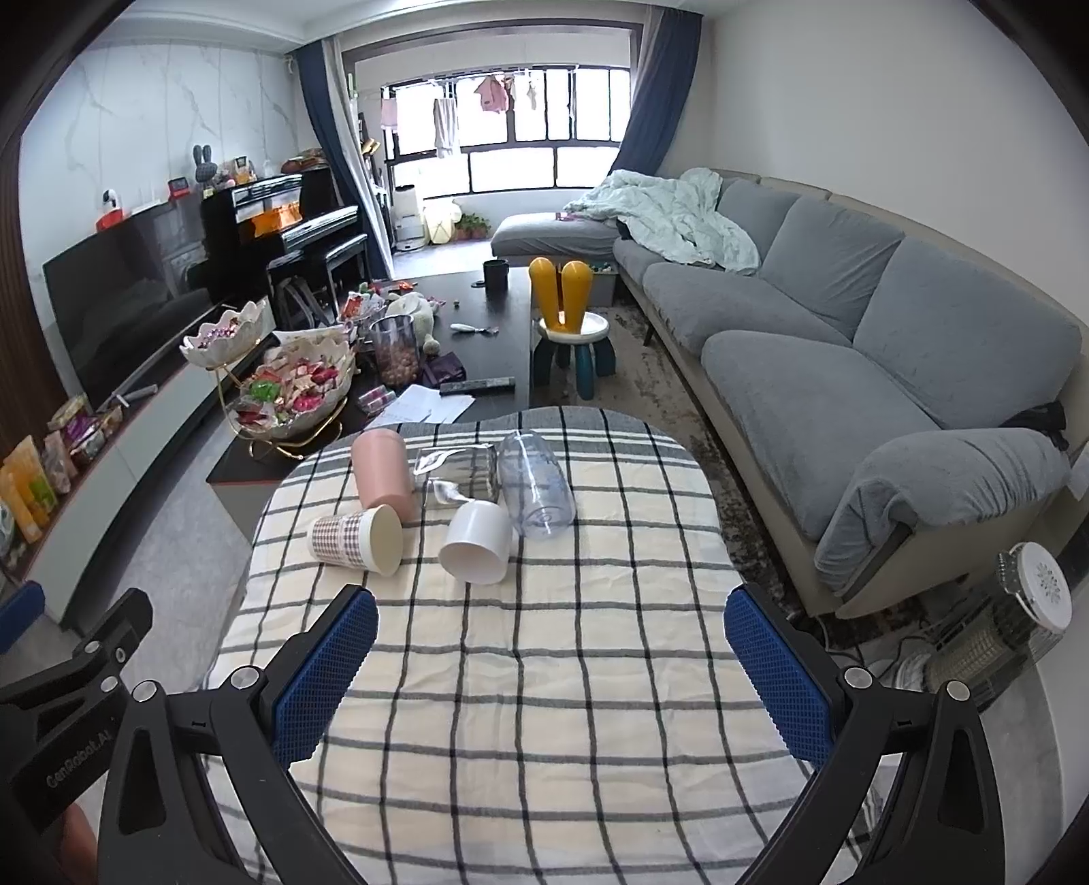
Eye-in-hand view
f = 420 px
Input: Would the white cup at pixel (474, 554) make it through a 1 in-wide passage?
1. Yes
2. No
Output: 2
